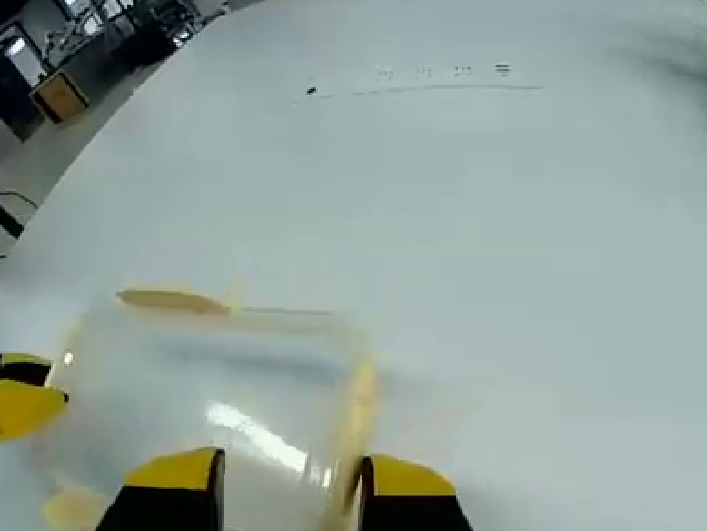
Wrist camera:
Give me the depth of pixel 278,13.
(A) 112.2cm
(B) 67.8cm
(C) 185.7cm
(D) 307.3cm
(B)
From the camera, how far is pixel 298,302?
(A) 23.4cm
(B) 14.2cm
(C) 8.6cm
(A)
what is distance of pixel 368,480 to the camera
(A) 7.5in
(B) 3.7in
(B)
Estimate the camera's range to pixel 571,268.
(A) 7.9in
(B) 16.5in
(A)
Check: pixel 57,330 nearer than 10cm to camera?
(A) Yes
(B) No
(B)
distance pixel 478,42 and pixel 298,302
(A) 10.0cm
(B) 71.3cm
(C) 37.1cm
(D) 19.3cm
(C)
